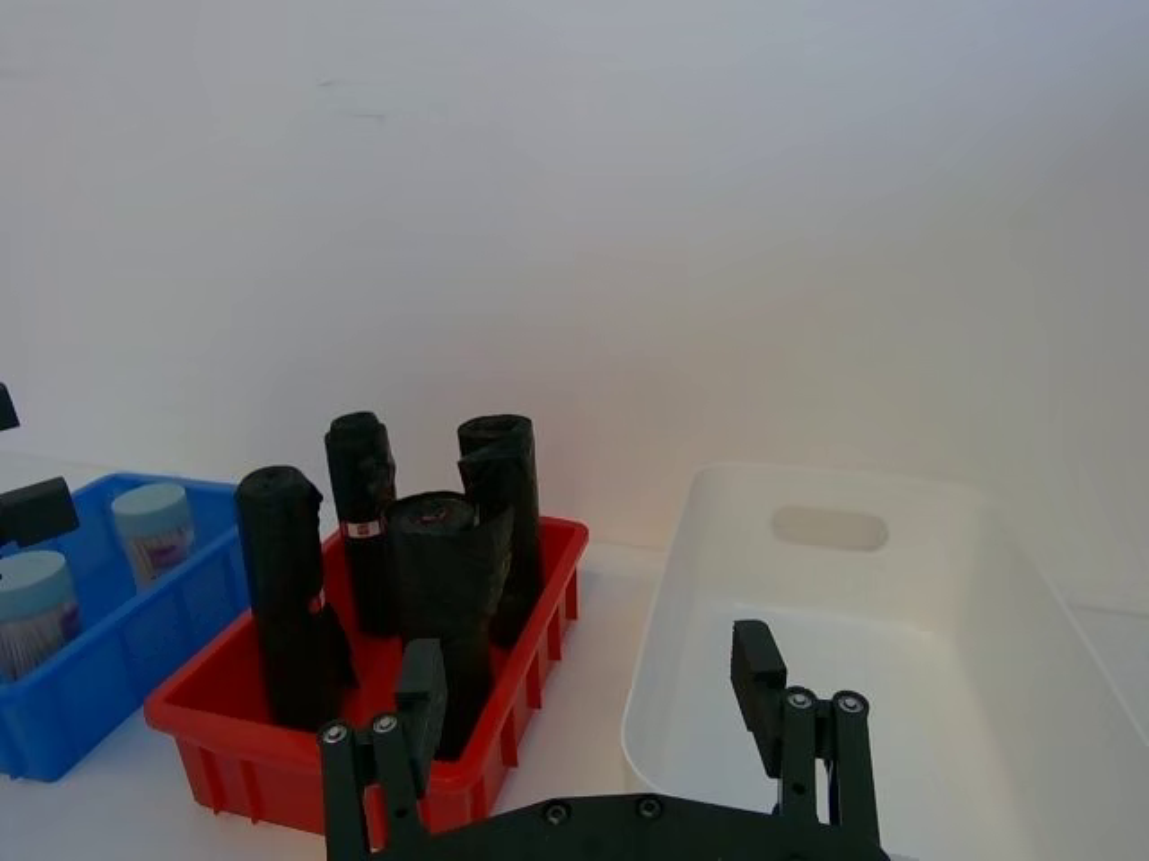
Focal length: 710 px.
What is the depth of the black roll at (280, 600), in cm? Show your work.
Actual size ~ 3.7 cm
Edges: (251, 606), (322, 593)
Apparent size = sqrt((322 - 251)**2 + (606 - 593)**2) = 72 px
Depth = focal length * actual size / apparent size = 710 * 3.7 / 72 = 36.5 cm
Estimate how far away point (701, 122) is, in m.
0.479
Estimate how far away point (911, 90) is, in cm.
43.7
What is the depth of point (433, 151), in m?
0.541
